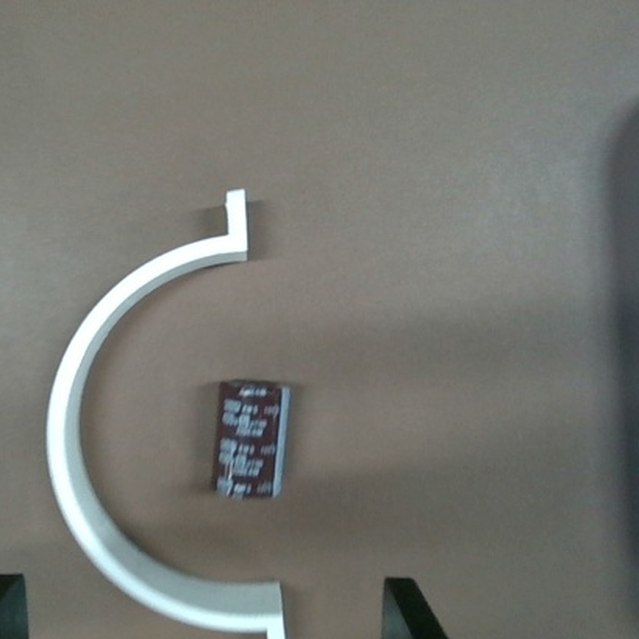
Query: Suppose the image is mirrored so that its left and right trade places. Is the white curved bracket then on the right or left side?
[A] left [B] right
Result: B
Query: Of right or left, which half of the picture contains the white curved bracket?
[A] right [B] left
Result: B
